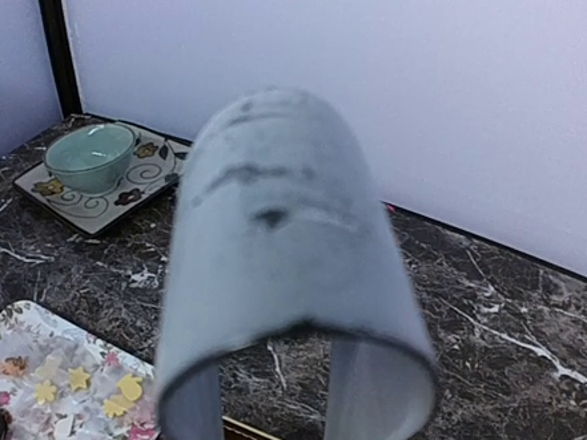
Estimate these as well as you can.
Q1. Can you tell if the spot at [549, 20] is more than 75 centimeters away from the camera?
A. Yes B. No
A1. B

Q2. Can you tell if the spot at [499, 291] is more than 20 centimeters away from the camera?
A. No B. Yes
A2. B

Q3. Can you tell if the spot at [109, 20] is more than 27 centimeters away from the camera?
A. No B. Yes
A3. B

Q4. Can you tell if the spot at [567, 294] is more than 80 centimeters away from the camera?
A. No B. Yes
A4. A

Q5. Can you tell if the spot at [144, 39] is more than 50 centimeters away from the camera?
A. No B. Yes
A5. B

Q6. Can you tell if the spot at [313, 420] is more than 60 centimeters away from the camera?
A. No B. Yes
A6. A

